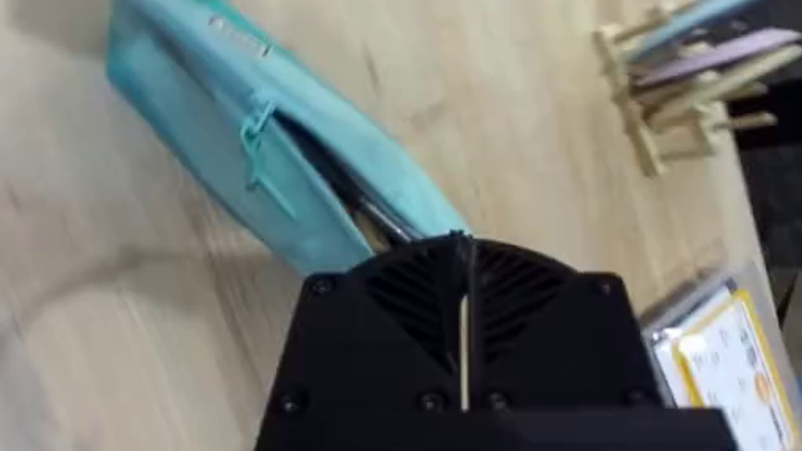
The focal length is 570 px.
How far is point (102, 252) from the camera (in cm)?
31.6
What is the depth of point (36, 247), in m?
0.304
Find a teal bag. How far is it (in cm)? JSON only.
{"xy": [300, 165], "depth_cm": 27.4}
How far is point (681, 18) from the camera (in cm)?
39.0
